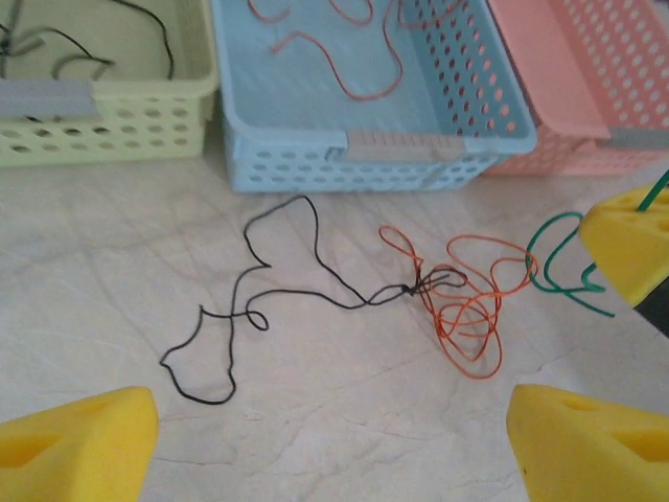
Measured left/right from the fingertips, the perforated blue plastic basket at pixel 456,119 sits 10.9 centimeters right.
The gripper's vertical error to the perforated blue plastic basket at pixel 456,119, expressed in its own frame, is 2.1 centimeters up.
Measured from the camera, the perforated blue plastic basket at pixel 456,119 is 35.0 centimeters away.
